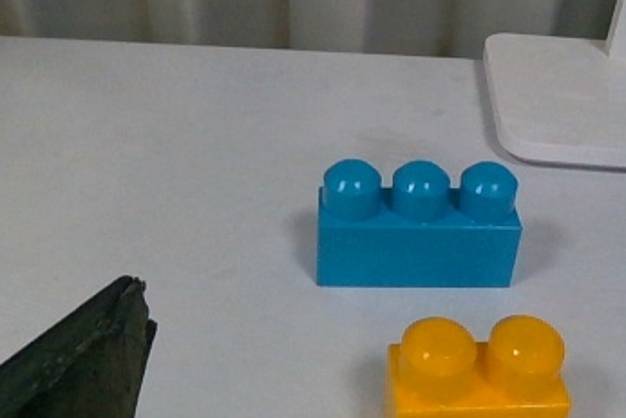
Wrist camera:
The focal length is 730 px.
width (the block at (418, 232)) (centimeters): 6.1
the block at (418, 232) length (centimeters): 9.3
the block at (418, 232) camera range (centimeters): 32.9
